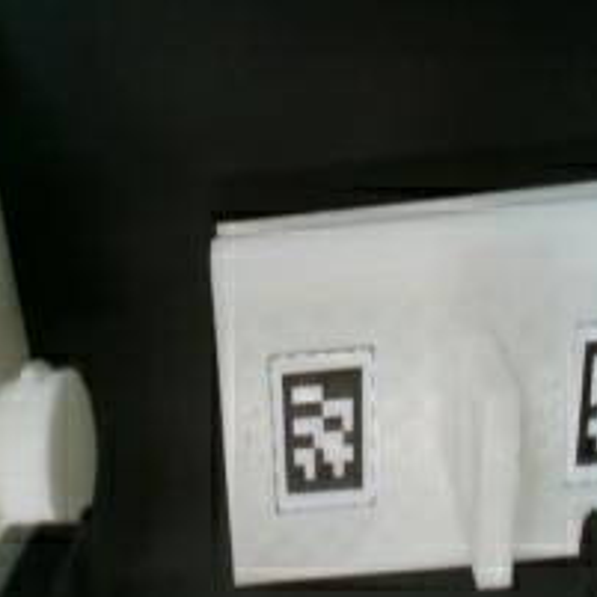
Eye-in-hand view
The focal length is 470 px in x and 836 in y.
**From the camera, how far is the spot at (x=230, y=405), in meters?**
0.118

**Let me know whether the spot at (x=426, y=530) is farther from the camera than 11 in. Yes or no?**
No.

